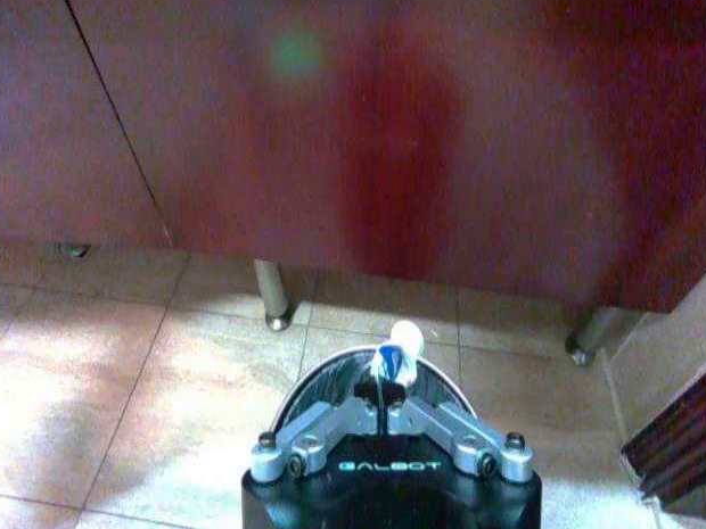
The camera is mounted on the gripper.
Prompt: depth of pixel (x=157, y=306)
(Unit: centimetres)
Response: 77.4 cm

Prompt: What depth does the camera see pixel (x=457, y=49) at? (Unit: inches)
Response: 13.5 in

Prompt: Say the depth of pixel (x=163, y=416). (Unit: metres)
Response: 0.656 m

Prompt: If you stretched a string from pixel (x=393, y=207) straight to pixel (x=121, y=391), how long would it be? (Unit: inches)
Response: 22.5 in

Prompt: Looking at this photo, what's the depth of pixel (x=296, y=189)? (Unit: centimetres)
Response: 47.2 cm

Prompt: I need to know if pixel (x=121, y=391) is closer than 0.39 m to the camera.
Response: no

